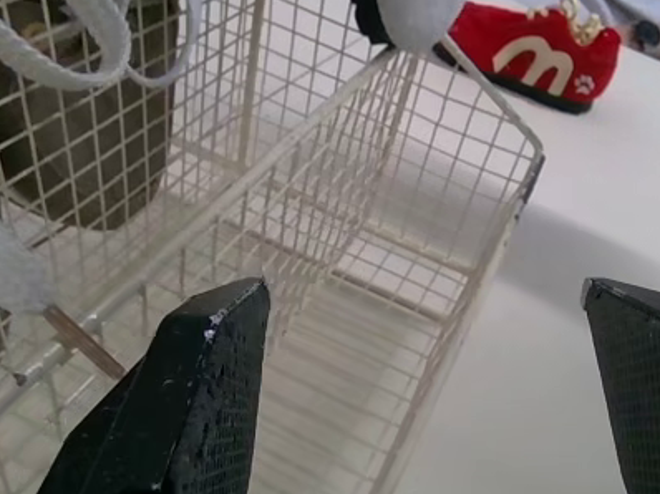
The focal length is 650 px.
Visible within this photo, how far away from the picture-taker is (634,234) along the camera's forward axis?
42.4 cm

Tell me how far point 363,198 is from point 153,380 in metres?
0.291

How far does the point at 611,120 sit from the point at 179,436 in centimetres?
56.5

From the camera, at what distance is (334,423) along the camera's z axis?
282 millimetres

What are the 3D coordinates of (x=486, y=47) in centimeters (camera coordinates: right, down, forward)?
(13.2, -16.8, 54.4)

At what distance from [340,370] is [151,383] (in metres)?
0.241

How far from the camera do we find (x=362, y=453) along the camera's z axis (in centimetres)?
27.3

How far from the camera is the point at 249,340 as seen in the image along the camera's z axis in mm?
91

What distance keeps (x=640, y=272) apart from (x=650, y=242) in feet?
0.124

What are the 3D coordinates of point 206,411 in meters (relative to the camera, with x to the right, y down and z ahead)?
(-0.013, 0.017, 0.069)

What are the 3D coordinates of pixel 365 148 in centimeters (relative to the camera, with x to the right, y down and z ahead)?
(1.8, -4.9, 32.3)

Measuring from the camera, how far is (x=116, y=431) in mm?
64

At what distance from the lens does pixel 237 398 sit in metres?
0.082

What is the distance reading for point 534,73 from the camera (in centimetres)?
53.6

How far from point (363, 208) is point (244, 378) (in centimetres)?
27.8

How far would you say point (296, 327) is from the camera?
32.0 centimetres

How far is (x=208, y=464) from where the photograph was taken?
0.069m

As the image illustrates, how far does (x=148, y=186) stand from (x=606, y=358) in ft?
0.766
